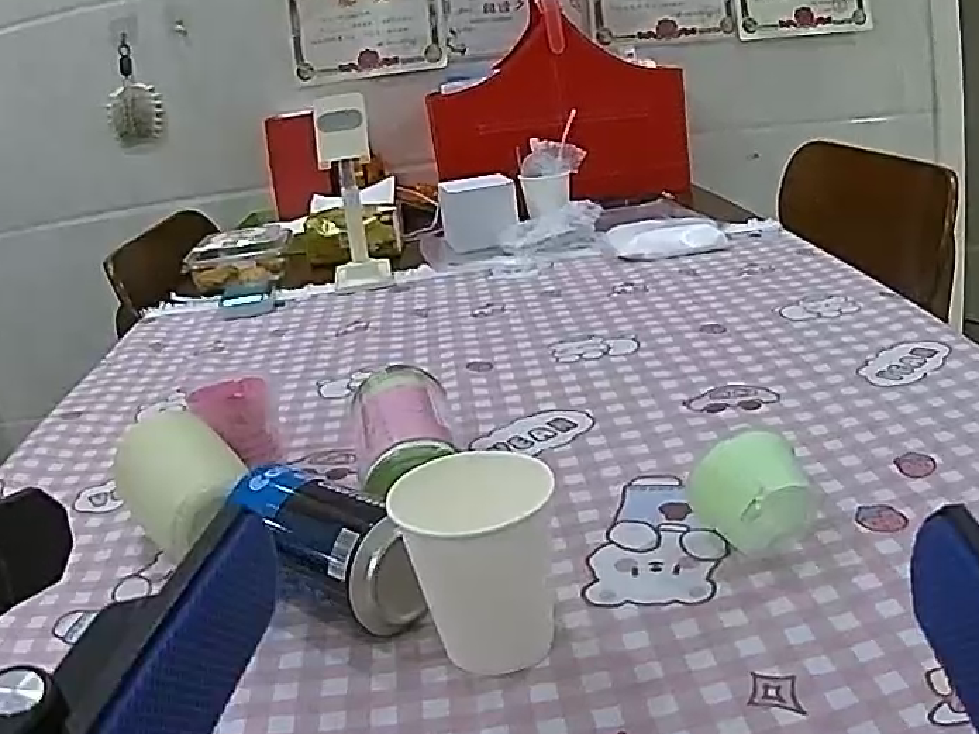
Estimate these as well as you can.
Q: Which side of the small light green cup at (747, 489), right or left as the camera sees it, would you poke so that it slides closer to the white paper cup at (472, 520)?
A: Right
Q: A mislabeled point sits on the small light green cup at (747, 489) although it was supposed to mark the white paper cup at (472, 520). Is the mistake an offset to the right or left?
A: Right
